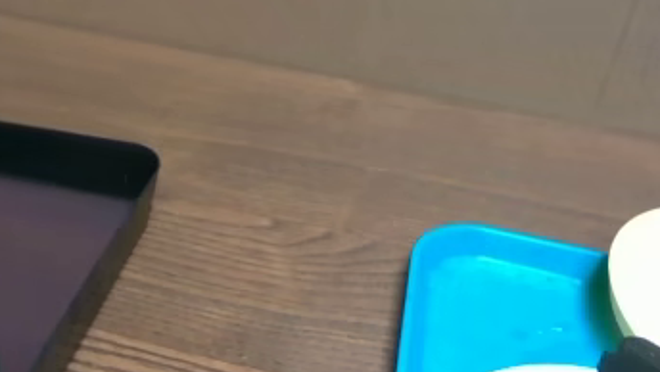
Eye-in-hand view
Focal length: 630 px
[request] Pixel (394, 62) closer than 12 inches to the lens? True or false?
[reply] false
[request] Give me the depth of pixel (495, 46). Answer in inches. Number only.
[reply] 23.1
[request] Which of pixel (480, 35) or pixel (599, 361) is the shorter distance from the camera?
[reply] pixel (599, 361)
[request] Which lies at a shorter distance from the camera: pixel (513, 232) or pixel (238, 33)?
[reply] pixel (513, 232)
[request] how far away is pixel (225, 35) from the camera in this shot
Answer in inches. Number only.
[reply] 24.6
